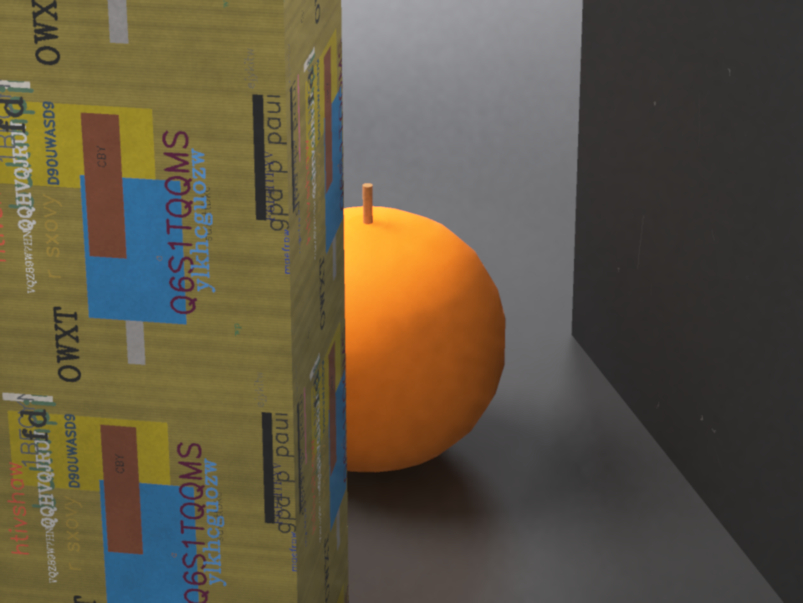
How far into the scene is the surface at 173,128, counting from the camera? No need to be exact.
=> 45 centimetres
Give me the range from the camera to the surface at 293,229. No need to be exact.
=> 46 centimetres
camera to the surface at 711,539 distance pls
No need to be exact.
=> 59 centimetres
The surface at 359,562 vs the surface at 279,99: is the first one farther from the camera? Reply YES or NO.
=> YES
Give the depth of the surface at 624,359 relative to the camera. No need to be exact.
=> 65 centimetres
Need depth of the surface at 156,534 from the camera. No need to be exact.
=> 49 centimetres
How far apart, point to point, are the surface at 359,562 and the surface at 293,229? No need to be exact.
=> 14 centimetres
